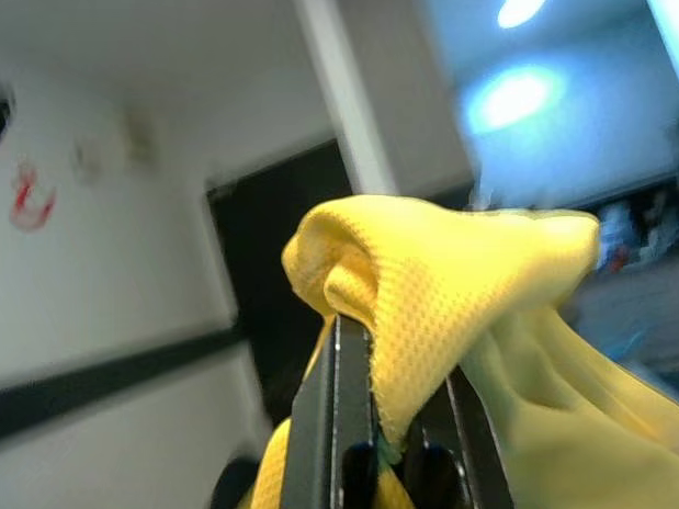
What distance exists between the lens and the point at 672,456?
9.9 centimetres

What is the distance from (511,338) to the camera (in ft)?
0.330

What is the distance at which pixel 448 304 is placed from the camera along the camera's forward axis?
0.069m

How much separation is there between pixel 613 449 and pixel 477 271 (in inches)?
2.25

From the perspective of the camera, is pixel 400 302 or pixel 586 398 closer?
pixel 400 302

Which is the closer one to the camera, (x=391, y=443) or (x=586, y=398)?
(x=391, y=443)

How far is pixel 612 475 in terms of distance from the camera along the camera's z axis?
9.4 centimetres

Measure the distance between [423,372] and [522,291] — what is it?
2.7 centimetres

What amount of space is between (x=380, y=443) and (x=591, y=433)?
57 millimetres

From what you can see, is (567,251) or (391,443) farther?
(567,251)

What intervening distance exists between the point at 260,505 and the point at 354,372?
2.7cm

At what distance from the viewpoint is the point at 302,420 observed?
67 mm

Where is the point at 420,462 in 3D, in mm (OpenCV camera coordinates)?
(12, 30, 65)

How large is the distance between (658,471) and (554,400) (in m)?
0.024

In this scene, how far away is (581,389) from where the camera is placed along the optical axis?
0.114m

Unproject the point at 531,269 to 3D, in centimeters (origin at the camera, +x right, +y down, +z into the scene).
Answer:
(3.6, 0.3, 8.4)

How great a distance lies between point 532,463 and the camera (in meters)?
0.092

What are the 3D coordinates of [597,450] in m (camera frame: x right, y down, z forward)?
(0.055, 0.042, 0.094)

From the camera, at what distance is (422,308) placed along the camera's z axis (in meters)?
0.068

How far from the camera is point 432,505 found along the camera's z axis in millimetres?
65

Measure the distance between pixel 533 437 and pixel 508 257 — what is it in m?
0.040
